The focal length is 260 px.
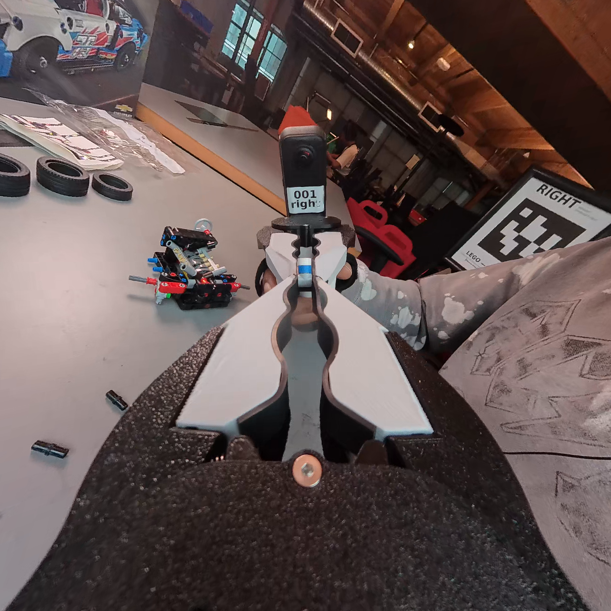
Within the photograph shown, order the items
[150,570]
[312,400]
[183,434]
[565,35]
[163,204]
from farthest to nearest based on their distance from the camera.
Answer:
[565,35]
[163,204]
[312,400]
[183,434]
[150,570]

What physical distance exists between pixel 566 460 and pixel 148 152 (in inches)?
26.70

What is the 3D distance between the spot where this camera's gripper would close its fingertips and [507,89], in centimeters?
449.7

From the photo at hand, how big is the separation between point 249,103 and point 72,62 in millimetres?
3888

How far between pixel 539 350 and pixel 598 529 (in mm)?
144

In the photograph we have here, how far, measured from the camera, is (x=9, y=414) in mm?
144

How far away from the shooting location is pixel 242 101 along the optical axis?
369.8cm

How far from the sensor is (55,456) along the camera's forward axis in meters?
0.142

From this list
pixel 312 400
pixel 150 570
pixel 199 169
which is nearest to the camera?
pixel 150 570

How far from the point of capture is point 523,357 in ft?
0.875

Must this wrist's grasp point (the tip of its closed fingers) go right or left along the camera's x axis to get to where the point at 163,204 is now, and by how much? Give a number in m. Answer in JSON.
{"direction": "left", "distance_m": 0.216}

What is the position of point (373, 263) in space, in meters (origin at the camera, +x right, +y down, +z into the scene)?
(0.269, -0.167, 1.021)

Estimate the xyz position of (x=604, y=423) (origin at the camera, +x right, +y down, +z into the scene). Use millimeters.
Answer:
(222, 87, 190)

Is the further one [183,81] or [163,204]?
[183,81]

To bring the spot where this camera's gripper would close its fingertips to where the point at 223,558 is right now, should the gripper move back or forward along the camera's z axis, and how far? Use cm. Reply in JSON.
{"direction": "back", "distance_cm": 11.2}

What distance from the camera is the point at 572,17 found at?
2625 mm

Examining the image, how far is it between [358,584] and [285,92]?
6.114 m

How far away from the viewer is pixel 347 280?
0.303 metres

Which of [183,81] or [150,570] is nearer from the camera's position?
[150,570]

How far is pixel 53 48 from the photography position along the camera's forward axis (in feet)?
1.214

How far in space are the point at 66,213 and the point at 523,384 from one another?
499mm

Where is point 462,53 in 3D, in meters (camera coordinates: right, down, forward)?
(1.768, -2.836, 2.886)

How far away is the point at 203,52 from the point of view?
313.6cm

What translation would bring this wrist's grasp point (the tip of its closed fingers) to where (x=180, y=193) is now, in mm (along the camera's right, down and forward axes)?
(-217, -180, 293)

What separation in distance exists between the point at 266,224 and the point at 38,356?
45.7 cm

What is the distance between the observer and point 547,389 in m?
0.232
